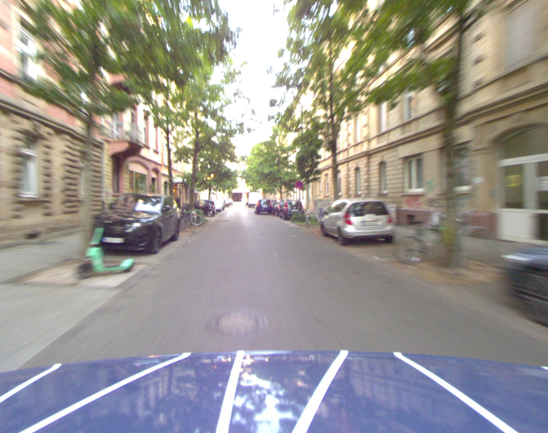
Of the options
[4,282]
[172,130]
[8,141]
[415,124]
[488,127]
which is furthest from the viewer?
[415,124]

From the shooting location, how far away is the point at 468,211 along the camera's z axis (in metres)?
11.8

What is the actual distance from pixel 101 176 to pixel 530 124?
16345 mm

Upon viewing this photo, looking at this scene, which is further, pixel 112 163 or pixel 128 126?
pixel 112 163

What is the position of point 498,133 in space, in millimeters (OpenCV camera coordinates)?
(6879, -2607, 10227)

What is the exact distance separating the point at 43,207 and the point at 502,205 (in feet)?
49.4

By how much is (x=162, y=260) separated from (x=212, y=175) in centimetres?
2383

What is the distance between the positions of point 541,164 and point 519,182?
860mm

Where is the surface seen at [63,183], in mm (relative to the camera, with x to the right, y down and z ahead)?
(-7983, -1243, 10657)

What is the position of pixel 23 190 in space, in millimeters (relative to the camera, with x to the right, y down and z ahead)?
(-8278, -844, 9139)

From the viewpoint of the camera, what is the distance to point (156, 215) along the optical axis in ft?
30.5

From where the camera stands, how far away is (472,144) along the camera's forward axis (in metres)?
11.4

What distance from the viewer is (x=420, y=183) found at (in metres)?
15.5

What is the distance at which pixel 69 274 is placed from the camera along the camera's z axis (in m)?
6.50

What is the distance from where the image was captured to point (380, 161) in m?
18.3

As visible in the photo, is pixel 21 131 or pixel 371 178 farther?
pixel 371 178

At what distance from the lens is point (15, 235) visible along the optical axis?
8.28 m

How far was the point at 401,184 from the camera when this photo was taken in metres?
16.3

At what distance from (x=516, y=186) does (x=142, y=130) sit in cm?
2014

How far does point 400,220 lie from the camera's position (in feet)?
53.6

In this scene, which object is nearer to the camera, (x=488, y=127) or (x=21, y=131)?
(x=21, y=131)

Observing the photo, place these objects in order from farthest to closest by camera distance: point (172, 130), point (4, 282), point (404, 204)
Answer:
1. point (404, 204)
2. point (172, 130)
3. point (4, 282)

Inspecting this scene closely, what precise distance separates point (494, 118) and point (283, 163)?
22.9 m
